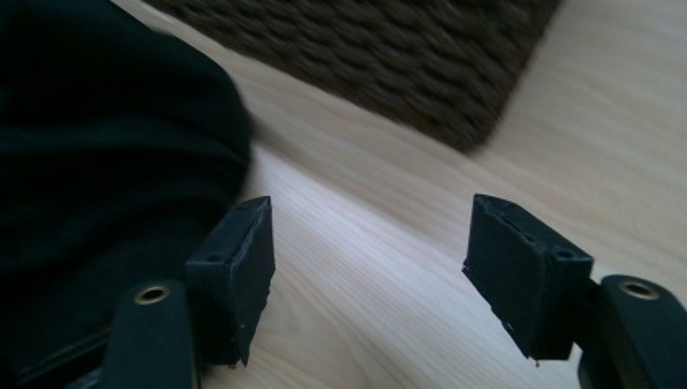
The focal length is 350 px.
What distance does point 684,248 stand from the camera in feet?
0.56

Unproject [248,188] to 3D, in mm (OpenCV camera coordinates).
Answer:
(-49, -3, 184)

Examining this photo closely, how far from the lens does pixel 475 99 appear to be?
0.562 feet

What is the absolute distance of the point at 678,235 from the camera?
173mm

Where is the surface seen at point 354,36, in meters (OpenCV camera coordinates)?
(0.006, -0.083, 0.185)

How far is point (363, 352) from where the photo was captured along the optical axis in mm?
140

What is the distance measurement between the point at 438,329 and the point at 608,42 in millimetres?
269

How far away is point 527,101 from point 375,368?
19.1 centimetres

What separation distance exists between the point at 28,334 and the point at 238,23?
0.657ft

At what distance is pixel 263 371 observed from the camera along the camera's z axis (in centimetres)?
13.5

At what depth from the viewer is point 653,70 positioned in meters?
0.25

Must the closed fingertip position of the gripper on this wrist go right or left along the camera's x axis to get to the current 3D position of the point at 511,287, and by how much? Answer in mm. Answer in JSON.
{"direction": "right", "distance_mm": 27}

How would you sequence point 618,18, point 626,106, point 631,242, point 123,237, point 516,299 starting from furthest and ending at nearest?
1. point 618,18
2. point 626,106
3. point 631,242
4. point 123,237
5. point 516,299

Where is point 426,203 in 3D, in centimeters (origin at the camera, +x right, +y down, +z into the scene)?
(4.3, 0.5, 18.1)

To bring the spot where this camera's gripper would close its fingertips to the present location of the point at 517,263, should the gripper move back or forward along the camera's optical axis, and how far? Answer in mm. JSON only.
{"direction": "back", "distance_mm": 40}

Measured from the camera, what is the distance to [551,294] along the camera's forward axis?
0.06 meters

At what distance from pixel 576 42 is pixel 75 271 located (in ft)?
1.14

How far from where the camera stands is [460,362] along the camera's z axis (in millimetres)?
139

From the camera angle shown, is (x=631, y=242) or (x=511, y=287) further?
(x=631, y=242)

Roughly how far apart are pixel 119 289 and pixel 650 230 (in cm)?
24.4

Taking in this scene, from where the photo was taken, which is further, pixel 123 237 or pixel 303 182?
pixel 303 182

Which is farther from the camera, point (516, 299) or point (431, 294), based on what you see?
point (431, 294)

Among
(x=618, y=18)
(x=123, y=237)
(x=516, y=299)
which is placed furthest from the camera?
(x=618, y=18)

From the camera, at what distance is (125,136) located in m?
0.14

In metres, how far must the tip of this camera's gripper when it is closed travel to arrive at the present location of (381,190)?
0.07

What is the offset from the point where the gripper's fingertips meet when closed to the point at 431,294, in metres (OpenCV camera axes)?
(0.030, 0.037, 0.042)

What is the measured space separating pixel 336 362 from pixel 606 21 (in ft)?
1.10
